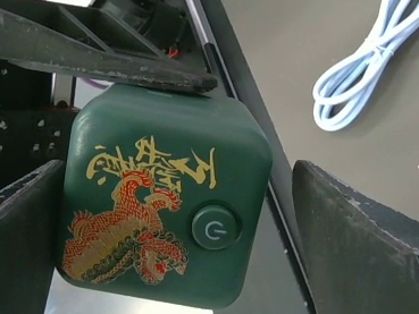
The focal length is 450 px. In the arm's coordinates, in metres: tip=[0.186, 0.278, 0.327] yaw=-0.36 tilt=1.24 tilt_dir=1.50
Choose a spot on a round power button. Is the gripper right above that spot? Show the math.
Round power button: at (215, 228)
Going straight down, the gripper lands at: (416, 205)
Gap right in the image ≈ 0.023 m (measured in the arm's xy plane; from this camera angle, the point appears left of the landing spot)
Gap up in the image ≈ -0.019 m
Image right, in the arm's axes = (cos(yaw), sin(yaw)) = (cos(-0.36), sin(-0.36)) = (0.936, -0.352)
Image up, in the arm's axes = (-sin(yaw), cos(yaw)) = (0.352, 0.936)
Move = gap right × image right + gap up × image up = 0.023 × (0.936, -0.352) + (-0.019) × (0.352, 0.936) = (0.015, -0.026) m
Goal = tip + move = (0.186, 0.278) + (0.015, -0.026) = (0.201, 0.252) m
Distance to move = √(0.015² + (-0.026)²) = 0.030 m
Lined up (within 0.02 m)? 0.030 ≥ 0.02, so no
